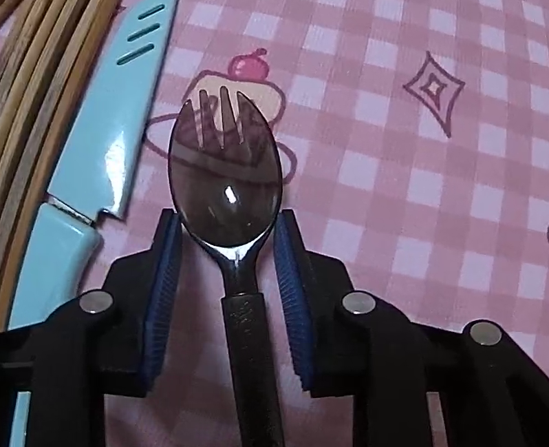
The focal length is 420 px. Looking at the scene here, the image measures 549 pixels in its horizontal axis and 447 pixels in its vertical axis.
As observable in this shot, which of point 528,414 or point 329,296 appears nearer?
point 528,414

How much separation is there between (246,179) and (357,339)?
63 millimetres

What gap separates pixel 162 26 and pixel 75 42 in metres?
0.038

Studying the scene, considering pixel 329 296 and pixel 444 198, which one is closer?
pixel 329 296

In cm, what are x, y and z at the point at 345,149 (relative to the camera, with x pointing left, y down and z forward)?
(-2.4, -2.5, 14.3)

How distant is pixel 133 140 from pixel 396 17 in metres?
0.115

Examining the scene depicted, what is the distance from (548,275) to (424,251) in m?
0.053

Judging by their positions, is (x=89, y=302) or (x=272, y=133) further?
(x=272, y=133)

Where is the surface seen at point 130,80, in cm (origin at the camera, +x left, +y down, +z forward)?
(5.3, -5.1, 14.3)

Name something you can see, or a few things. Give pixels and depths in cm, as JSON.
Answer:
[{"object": "pink checked tablecloth", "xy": [466, 23], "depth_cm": 15.4}, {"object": "fork", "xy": [218, 113], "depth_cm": 13.8}, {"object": "dark glossy spoon", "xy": [225, 182], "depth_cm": 12.2}]

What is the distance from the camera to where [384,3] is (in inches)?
6.14

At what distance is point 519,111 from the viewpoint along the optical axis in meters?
0.145

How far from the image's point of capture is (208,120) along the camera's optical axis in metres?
0.136

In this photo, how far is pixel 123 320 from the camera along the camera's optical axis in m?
0.076

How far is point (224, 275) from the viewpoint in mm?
120

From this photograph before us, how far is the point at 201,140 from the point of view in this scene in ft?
0.427

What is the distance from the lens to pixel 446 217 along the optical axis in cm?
13.7

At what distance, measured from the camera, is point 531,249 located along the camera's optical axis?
13.4 cm
